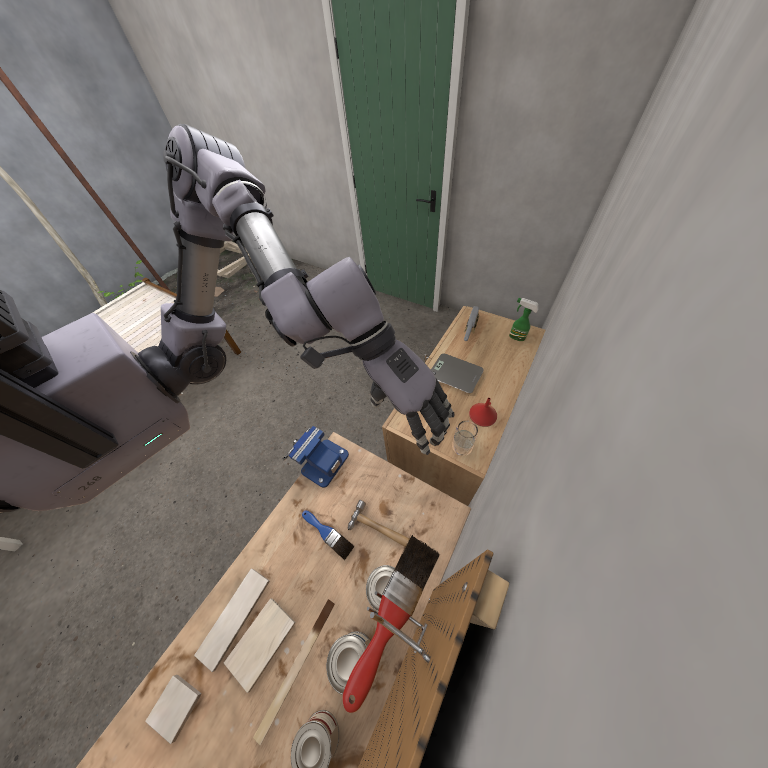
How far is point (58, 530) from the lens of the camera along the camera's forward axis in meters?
1.98

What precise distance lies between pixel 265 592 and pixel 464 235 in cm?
259.6

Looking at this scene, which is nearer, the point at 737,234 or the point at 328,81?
the point at 737,234

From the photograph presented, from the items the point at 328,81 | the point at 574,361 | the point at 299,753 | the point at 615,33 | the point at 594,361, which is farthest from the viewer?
the point at 328,81

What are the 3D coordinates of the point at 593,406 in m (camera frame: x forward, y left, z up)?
(0.198, -0.140, -0.015)

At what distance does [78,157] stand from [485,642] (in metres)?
4.53

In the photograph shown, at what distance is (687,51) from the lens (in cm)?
63.6

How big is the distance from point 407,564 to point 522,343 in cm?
131.8

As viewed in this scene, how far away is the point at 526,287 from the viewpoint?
245.8cm

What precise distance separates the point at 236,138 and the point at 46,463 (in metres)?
3.62

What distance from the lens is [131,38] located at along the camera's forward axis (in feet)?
8.98

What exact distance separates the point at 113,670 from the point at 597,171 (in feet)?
12.44

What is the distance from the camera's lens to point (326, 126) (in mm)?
2375

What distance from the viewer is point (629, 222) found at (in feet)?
1.28

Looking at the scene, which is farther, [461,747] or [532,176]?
[532,176]

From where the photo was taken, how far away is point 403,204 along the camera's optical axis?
7.852 feet

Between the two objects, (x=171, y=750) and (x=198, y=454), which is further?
(x=198, y=454)

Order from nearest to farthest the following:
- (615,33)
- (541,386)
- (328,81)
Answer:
(541,386) < (615,33) < (328,81)

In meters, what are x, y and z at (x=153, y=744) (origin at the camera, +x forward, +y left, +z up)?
(0.767, 0.594, -0.930)

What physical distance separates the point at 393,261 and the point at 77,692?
345.5cm

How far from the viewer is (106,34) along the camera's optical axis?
265.0cm

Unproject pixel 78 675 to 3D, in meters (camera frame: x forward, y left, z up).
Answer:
(1.529, 1.571, -1.499)

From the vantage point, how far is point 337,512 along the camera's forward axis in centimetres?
107.6
